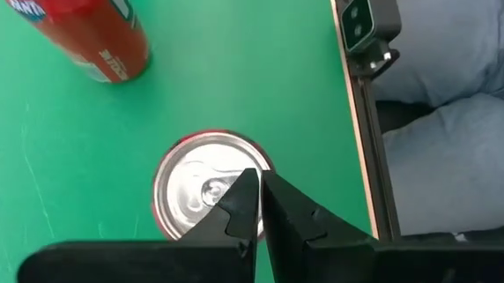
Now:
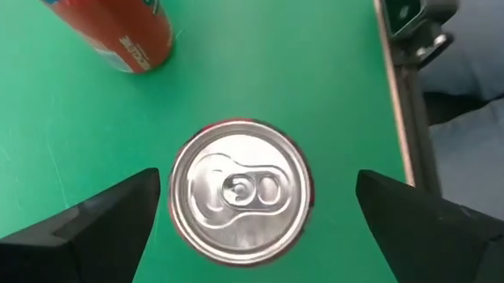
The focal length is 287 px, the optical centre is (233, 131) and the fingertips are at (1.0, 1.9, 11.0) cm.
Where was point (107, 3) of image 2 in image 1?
[89, 20]
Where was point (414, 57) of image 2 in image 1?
[368, 70]
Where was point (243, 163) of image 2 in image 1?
[218, 169]
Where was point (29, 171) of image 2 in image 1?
[5, 179]
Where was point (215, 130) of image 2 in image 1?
[192, 141]
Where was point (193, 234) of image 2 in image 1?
[176, 232]
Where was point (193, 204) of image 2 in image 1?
[176, 207]
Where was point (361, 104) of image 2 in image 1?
[323, 112]
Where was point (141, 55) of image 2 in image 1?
[119, 66]
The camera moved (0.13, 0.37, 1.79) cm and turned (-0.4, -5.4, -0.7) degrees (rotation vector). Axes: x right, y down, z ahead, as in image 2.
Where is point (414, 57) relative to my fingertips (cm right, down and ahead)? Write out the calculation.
Same point in image 1: (368, 70)
Lens distortion: small, but the parallax is too slight for a reliable depth
Estimated depth: about 23.3 cm
Right of the camera: about 14.9 cm
Down from the camera: about -6.1 cm
Offset = (right, down, depth) - fingertips = (14.9, -6.1, 23.3) - (1.0, 1.9, 11.0) = (13.9, -8.0, 12.3) cm
Between the fingers? no
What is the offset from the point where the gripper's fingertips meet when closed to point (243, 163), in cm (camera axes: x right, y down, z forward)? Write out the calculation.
Same point in image 1: (218, 169)
Lens distortion: small
With the camera's turn undone = (218, 169) rotated by (0.4, 5.4, 0.7) degrees = (245, 167)
Parallax in y = 167 - 163 = 4 px, too small to triangulate
Estimated depth: about 10.8 cm
Right of the camera = (x - centre x) * depth / focal length = (243 - 233) * 10.8 / 287 = 0.4 cm
Down from the camera = (y - centre y) * depth / focal length = (163 - 131) * 10.8 / 287 = 1.2 cm
Offset = (right, down, depth) - fingertips = (0.4, 1.2, 10.8) - (1.0, 1.9, 11.0) = (-0.6, -0.7, -0.2) cm
Between the fingers? yes
